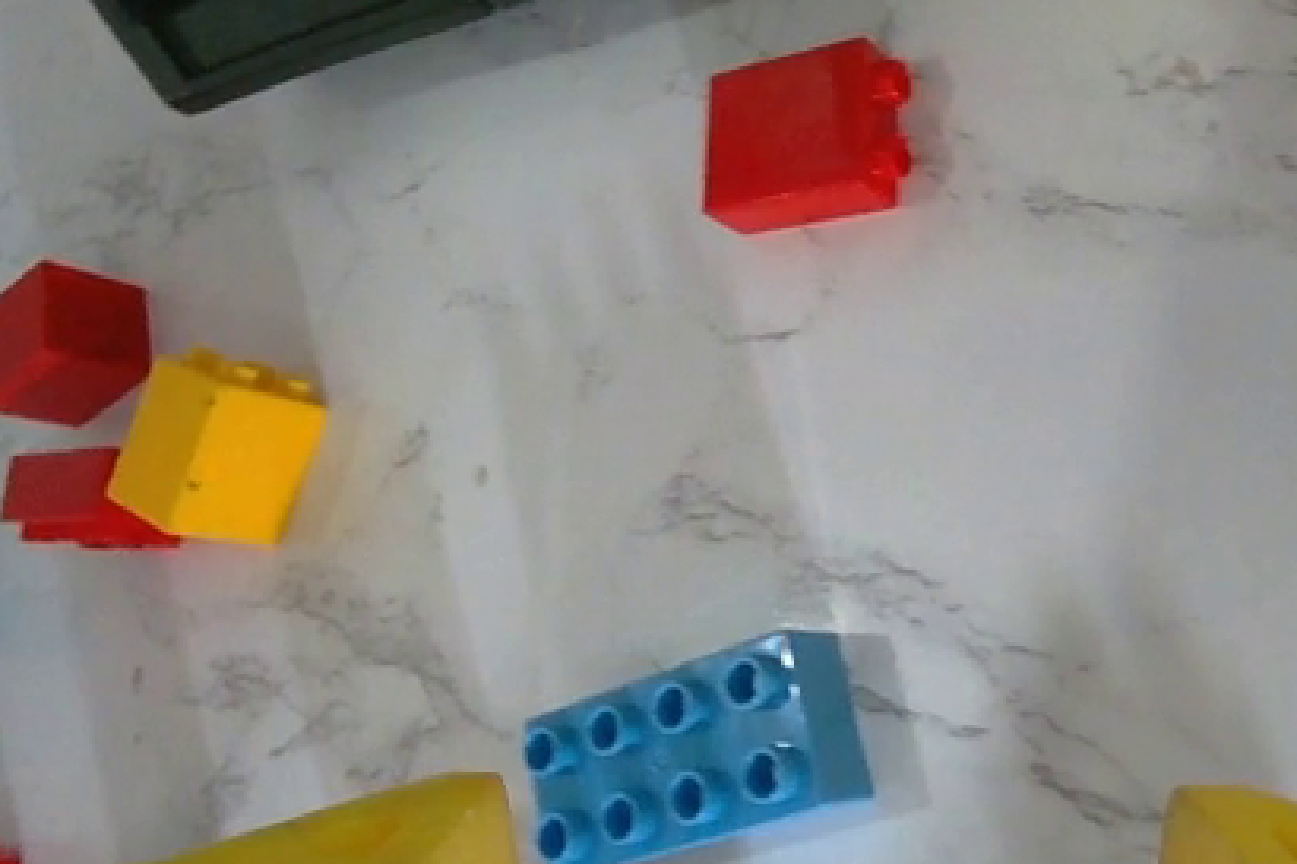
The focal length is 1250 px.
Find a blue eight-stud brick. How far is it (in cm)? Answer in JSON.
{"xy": [697, 751], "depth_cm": 22.5}
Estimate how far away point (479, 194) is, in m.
0.317
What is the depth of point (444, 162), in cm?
32.7
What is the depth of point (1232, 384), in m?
0.211
